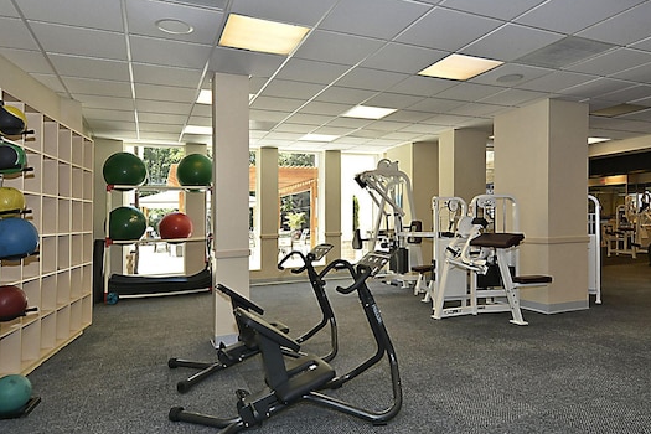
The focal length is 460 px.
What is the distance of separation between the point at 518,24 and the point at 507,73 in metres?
1.33

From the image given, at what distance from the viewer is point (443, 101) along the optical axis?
233 inches

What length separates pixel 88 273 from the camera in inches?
216

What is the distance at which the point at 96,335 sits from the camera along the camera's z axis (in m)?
5.10

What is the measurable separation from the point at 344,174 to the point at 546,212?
5545 mm

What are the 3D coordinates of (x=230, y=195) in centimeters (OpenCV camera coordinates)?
(-96, -22, 468)

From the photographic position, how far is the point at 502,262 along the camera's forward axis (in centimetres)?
549

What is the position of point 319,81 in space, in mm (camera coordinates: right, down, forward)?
(-64, -1502, 5049)

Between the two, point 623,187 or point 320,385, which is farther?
point 623,187

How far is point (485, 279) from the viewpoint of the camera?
6334 mm

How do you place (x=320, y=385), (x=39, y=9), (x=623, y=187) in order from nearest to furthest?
(x=320, y=385) → (x=39, y=9) → (x=623, y=187)

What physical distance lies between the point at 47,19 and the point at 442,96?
13.6 feet

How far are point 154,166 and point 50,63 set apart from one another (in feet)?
15.7

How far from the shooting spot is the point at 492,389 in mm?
3274

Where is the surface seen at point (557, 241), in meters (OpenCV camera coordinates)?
(3.04, 0.32, 5.85)

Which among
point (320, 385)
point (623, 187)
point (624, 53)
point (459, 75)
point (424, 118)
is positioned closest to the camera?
point (320, 385)

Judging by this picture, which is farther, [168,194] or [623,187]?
[623,187]

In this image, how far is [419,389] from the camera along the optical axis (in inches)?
130

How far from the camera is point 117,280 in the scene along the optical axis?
23.4 feet

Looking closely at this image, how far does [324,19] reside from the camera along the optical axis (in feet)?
11.5

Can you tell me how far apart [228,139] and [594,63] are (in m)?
3.74

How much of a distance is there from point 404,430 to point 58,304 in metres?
3.69

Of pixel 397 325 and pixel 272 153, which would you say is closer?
pixel 397 325
